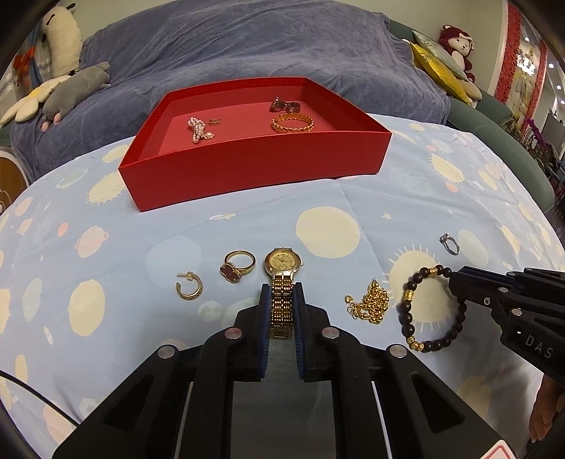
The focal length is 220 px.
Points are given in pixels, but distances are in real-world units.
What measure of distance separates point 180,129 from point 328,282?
0.287 meters

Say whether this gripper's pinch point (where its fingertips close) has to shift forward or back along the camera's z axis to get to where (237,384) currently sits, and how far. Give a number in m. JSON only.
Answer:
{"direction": "back", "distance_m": 0.035}

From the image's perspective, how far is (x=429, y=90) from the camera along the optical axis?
30.22 inches

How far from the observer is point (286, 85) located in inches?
12.40

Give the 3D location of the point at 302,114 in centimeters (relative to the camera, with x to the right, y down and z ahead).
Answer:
(2.6, -17.9, 28.2)

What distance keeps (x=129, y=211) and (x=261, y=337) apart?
17.2 centimetres

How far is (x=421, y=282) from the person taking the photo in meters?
0.138

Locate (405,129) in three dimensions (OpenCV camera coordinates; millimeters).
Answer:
(227, -202, 328)

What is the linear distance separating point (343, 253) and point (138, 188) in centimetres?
16.7

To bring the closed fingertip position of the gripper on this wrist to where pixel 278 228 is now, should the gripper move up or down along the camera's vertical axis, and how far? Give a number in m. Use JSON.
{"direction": "up", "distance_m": 0.041}

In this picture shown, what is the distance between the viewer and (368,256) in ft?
0.497

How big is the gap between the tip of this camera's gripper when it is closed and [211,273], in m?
0.049

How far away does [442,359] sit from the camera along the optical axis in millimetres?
101

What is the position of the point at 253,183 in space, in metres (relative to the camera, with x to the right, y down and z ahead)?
(-0.026, -0.046, 0.182)

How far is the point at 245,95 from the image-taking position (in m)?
0.311

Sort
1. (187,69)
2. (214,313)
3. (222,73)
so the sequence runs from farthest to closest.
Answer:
(187,69) → (222,73) → (214,313)

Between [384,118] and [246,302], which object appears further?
[384,118]

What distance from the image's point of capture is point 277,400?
0.091 metres

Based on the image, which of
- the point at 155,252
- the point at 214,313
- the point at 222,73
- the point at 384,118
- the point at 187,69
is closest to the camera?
the point at 214,313

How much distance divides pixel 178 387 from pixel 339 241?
0.137 m

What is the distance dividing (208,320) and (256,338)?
5.2 centimetres

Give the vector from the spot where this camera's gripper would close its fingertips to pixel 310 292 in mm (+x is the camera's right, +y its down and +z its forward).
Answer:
(17, -1, 2)

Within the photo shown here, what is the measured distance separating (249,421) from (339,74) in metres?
0.968

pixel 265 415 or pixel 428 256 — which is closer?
pixel 265 415

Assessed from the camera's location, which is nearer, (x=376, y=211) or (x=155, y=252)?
(x=155, y=252)

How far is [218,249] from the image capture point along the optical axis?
0.148 meters

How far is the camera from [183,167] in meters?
0.147
